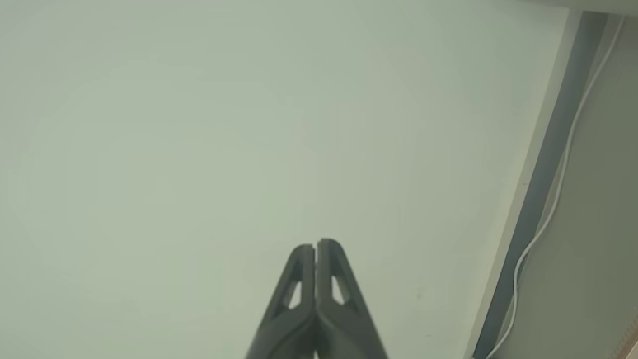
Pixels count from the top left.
The depth of point (401, 217) is 75.0 cm.
In camera coordinates, point (68, 161) has a depth of 62.8 cm.
The camera depth at point (171, 303) is 75.0 cm.
The distance from the camera to point (69, 180) is 63.9 cm.
